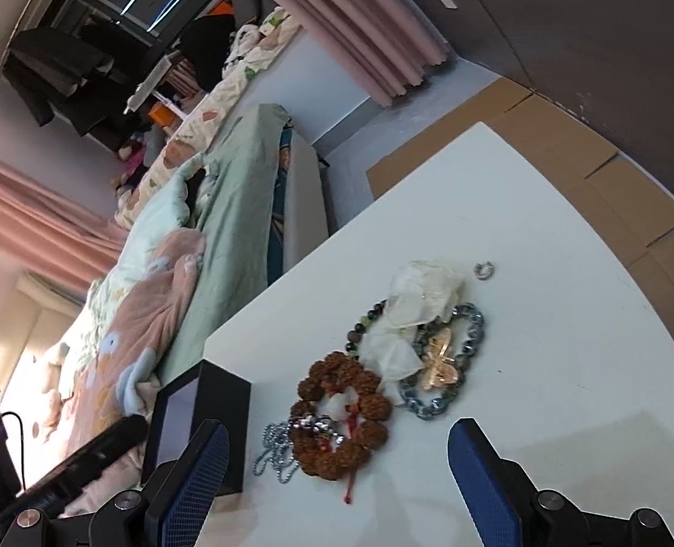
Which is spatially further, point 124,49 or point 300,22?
point 124,49

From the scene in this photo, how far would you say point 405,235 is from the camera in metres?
0.312

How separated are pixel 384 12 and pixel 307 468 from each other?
1649mm

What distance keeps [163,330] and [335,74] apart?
1450 mm

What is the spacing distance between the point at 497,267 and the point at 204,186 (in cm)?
98.8

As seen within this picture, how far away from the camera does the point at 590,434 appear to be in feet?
0.426

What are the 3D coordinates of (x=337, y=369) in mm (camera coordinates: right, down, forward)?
(0, 67, 256)

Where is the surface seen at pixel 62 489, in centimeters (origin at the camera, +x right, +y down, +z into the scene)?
(-14.7, 10.7, 13.1)

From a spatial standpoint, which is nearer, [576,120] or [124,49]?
[576,120]

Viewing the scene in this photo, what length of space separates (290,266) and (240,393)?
526mm

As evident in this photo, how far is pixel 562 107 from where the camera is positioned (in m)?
0.851

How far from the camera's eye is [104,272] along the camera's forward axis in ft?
6.754

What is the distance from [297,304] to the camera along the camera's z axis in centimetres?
37.3

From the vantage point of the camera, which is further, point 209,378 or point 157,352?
point 157,352

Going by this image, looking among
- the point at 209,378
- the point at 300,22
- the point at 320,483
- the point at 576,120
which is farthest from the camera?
the point at 300,22

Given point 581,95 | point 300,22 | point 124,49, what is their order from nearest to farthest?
point 581,95, point 300,22, point 124,49

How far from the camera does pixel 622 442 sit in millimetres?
116

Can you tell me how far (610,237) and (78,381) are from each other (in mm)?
1652

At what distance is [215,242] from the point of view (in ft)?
2.443

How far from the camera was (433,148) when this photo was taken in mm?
1209

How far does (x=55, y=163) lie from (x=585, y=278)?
8.875 ft

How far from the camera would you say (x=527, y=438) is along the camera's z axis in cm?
15.2

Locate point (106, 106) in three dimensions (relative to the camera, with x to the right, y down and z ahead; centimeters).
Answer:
(-143.3, -112.0, 187.4)
